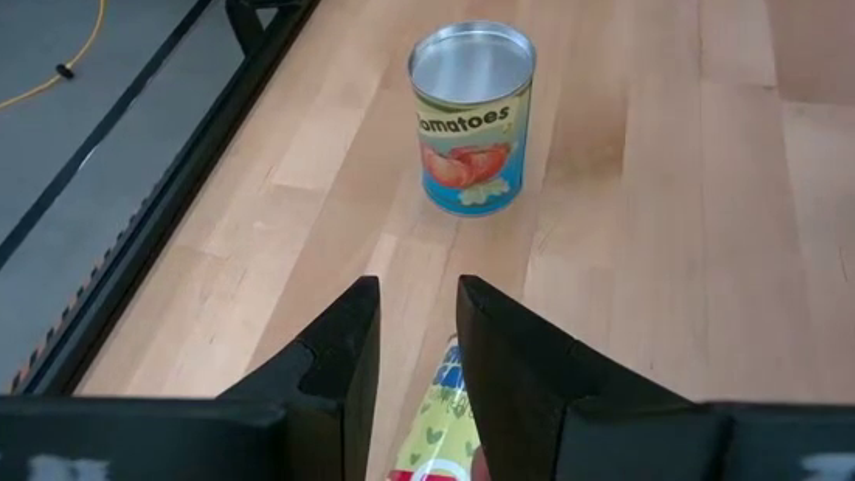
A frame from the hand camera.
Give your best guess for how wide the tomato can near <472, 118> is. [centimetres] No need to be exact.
roughly 6 cm
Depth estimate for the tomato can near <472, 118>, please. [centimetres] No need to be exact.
Roughly 26 cm.
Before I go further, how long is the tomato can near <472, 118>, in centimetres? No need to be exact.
around 12 cm
